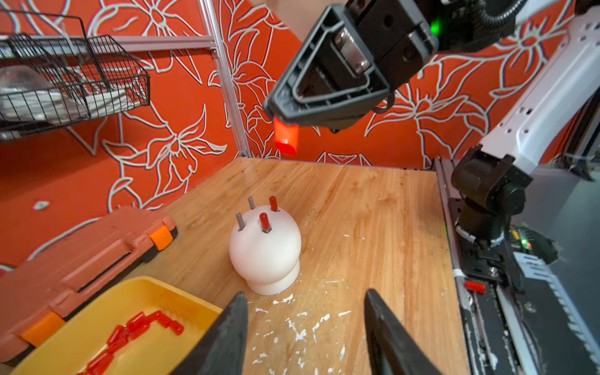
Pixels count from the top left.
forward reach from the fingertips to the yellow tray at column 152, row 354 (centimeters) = 10
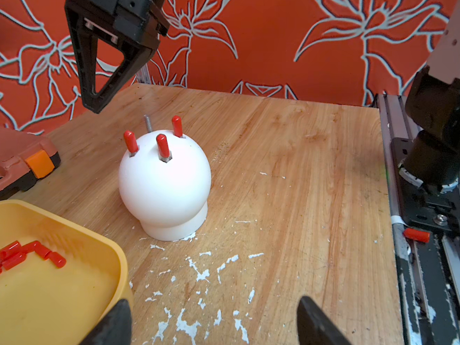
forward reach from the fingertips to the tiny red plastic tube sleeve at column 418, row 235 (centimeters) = 16
